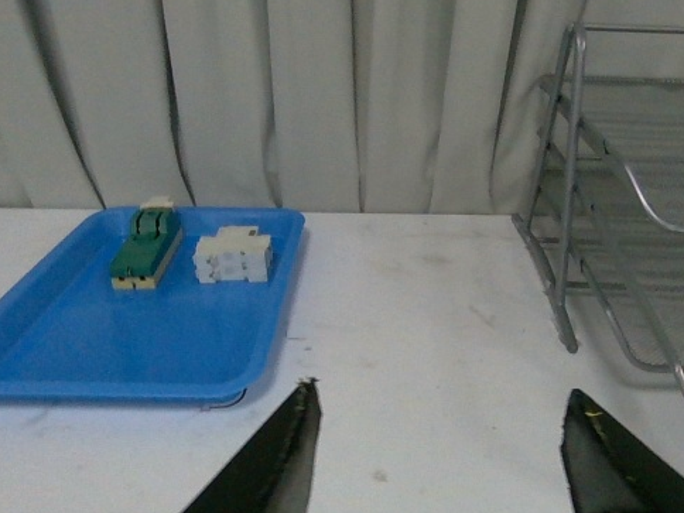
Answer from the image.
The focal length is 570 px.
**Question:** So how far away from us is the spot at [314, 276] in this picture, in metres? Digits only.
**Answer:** 0.640

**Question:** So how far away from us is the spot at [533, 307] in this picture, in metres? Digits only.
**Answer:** 0.582

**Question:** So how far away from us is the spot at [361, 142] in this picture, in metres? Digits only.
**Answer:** 0.721

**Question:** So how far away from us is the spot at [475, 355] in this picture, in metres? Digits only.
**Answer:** 0.515

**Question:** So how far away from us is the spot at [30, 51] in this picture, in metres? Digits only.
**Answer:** 0.663

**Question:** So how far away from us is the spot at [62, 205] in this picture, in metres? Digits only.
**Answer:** 0.797

